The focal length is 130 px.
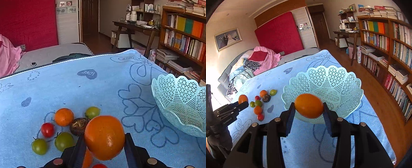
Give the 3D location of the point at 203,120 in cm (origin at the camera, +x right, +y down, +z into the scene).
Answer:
(25.6, 7.9, 24.6)

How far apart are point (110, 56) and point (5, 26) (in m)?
3.032

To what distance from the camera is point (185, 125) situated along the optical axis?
0.167 m

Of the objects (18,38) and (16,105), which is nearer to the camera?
(16,105)

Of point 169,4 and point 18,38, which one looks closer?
point 169,4

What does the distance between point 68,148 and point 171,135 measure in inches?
8.52

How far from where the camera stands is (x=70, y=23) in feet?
9.810

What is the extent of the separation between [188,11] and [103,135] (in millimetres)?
1639

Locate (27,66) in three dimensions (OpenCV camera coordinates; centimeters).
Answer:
(-90.3, -23.4, 138.0)

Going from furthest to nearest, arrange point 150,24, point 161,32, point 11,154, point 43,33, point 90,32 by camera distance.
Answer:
1. point 90,32
2. point 43,33
3. point 150,24
4. point 161,32
5. point 11,154

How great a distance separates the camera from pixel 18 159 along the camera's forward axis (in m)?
0.171

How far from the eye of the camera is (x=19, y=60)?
1.600 m

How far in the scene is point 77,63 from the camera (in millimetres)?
518

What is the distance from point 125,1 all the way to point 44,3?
192.5cm

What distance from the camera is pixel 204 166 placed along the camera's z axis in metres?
0.146

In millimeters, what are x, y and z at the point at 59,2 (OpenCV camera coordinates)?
(-1049, -2056, 2644)

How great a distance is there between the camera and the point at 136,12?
2164mm

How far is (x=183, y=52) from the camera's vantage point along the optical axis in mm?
1357

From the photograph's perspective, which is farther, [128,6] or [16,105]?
[128,6]

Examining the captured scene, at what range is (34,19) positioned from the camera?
2.360 metres

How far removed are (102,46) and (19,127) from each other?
3315 millimetres

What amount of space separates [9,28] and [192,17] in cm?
337.0

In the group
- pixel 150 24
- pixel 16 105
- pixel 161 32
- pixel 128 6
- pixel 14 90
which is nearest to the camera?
pixel 16 105
